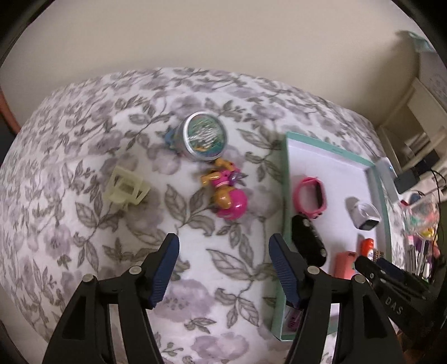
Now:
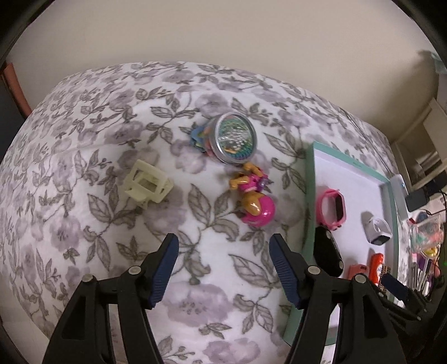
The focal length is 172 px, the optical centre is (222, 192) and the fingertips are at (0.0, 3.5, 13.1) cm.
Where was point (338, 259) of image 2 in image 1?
[320, 247]
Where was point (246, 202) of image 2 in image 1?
[217, 197]
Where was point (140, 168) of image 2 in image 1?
[119, 174]
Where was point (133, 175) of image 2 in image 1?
[114, 181]
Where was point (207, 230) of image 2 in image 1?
[184, 227]
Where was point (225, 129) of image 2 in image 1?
[194, 129]
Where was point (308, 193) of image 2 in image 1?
[284, 183]
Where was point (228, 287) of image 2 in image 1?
[208, 281]
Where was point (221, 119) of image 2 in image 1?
[189, 119]
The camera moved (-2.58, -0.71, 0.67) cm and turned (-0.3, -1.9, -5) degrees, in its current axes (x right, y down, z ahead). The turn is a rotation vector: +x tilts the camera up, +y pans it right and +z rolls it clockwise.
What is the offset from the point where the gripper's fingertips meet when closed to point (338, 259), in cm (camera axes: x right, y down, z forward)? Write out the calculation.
In image 1: (320, 247)
Lens distortion: too large to triangulate
Depth by eye ≈ 16.1 cm
Right of the camera ≈ 14.0 cm
Down from the camera ≈ 8.1 cm
From the fingertips = (right, down, depth) - fingertips = (14.0, 8.1, 16.1) - (0.0, 3.5, 13.1) = (14.0, 4.6, 3.0) cm
Is that point where the fingertips would close? no
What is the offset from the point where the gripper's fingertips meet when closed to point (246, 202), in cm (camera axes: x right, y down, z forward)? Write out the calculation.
In image 1: (217, 197)
Lens distortion: small
Corrected for the turn = (217, 197) rotated by (0.3, 1.9, 5) degrees = (222, 196)
Disparity in x = 222 - 246 = -24 px
Pixels from centre = 222 - 222 = 0 px
Depth = (focal length × move right - pixels from centre × move ahead) / disparity = (172 × (-2.58) - 0 × 0.67) / (-24) = (-443.76 - 0) / (-24) = -443.76 / (-24) = 18.5 cm
Right of the camera = (x - centre x) × depth / focal length = (246 - 222) × 18.5 / 172 = 2.6 cm
Down from the camera = (y - centre y) × depth / focal length = (202 - 192) × 18.5 / 172 = 1.1 cm
From the fingertips = (right, down, depth) - fingertips = (2.6, 1.1, 18.5) - (0.0, 3.5, 13.1) = (2.6, -2.4, 5.4) cm
Is that point where the fingertips would close? no
